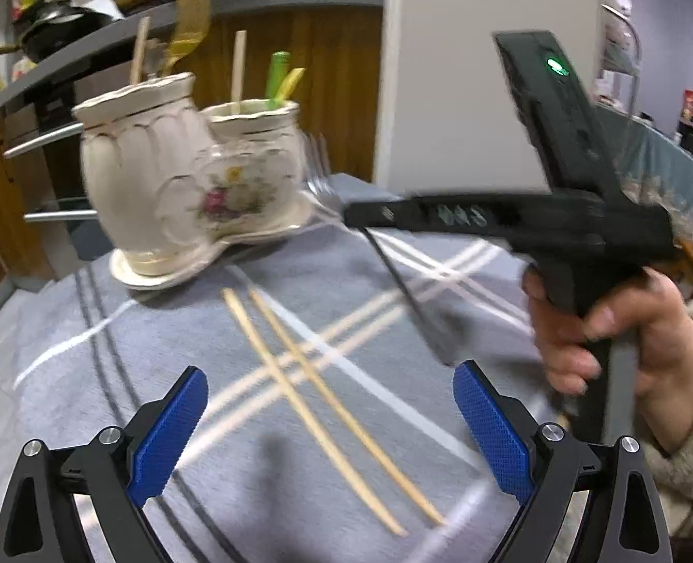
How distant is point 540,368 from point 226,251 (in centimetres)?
27.0

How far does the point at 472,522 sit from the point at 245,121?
272 mm

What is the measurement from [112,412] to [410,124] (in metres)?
0.419

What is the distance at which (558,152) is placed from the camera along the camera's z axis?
0.330 ft

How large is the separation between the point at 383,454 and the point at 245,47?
1.815 feet

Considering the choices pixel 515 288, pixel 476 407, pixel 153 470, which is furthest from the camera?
pixel 515 288

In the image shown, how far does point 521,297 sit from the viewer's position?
9.49 inches

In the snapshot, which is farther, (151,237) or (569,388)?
(151,237)

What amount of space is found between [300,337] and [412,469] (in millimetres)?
106

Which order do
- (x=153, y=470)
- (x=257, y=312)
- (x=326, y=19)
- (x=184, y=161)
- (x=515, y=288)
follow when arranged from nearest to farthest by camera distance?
1. (x=153, y=470)
2. (x=184, y=161)
3. (x=257, y=312)
4. (x=515, y=288)
5. (x=326, y=19)

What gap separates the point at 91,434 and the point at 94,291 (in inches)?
5.33

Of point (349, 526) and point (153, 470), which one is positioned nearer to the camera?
point (153, 470)

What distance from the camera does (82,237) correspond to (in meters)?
0.654

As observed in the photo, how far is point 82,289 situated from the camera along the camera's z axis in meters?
0.207

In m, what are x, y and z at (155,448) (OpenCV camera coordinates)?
(-0.051, 0.045, 0.065)

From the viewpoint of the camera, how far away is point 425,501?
0.402 feet

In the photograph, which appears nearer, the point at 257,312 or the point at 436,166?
the point at 257,312

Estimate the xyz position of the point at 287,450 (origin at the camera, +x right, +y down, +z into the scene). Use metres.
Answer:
(-0.029, 0.084, 0.141)

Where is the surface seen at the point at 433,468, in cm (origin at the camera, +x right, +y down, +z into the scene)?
(4.5, 9.4, 13.6)

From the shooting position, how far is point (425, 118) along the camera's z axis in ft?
1.162

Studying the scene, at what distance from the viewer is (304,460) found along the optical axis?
137 mm

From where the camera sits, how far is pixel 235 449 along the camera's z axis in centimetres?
13.8

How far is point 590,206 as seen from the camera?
0.278 ft
